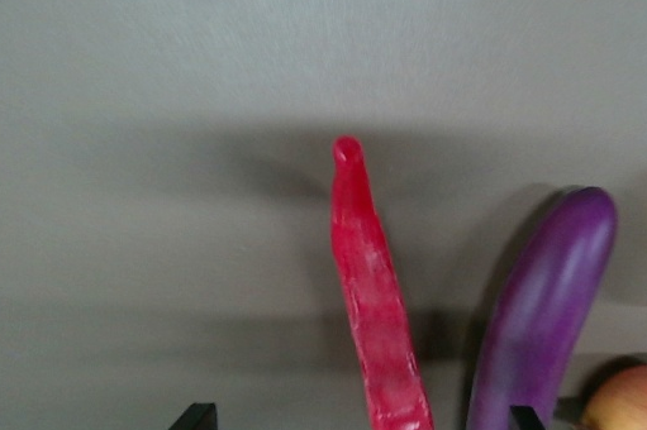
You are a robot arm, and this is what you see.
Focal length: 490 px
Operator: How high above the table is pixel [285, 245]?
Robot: About 0.0 cm
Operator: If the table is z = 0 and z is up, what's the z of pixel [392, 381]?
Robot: About 2.0 cm
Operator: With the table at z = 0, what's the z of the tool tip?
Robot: About 7.5 cm
